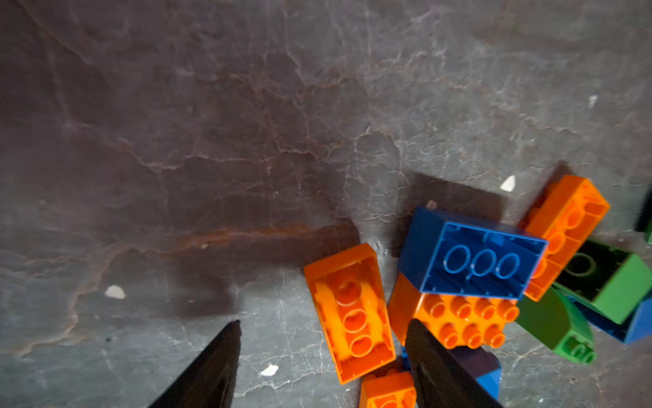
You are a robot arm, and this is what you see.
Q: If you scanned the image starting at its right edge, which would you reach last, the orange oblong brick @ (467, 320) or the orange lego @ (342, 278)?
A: the orange lego
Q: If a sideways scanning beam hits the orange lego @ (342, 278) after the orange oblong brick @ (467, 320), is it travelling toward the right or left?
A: left
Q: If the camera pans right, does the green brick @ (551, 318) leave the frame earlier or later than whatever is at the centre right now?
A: later
